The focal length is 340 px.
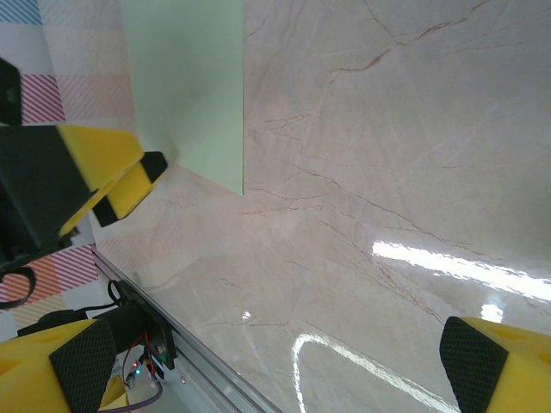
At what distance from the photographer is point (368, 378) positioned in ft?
0.587

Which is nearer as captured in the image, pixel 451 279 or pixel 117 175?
pixel 451 279

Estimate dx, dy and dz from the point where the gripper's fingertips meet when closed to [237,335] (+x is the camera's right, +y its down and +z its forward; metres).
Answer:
(-0.031, 0.075, 0.196)

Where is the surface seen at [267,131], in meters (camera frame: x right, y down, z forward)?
(-0.002, -0.044, 0.195)

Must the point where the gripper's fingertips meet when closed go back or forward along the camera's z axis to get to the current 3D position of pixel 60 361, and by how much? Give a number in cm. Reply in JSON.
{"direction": "back", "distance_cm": 2.1}

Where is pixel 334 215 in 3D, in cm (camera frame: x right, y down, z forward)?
(3.2, 0.4, 17.1)

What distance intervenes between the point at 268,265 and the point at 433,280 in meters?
0.113

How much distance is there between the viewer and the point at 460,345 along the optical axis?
84 millimetres

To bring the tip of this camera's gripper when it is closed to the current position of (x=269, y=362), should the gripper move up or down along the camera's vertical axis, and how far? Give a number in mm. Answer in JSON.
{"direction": "down", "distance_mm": 83}

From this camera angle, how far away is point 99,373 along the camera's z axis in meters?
0.087

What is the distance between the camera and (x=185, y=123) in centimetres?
26.9

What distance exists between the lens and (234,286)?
270mm

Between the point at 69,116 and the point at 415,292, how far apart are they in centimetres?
65.3

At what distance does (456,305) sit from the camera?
0.132 metres

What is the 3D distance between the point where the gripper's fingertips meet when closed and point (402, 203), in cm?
8.0

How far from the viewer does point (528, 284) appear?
111 mm

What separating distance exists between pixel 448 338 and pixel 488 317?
0.048 m

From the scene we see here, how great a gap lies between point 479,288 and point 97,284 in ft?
2.550

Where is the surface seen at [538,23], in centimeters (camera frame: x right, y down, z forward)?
(7.5, -5.2, 9.5)

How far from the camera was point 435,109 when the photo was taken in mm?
121

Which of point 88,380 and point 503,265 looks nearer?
point 88,380

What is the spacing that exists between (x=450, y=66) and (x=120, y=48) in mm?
329

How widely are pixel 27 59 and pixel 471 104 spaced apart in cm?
74.1

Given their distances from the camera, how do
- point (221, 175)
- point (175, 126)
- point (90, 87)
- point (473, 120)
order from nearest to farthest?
point (473, 120)
point (221, 175)
point (175, 126)
point (90, 87)

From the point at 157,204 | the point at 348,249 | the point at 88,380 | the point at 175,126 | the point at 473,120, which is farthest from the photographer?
the point at 157,204

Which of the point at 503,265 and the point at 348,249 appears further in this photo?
the point at 348,249

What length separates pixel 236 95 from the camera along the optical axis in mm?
209
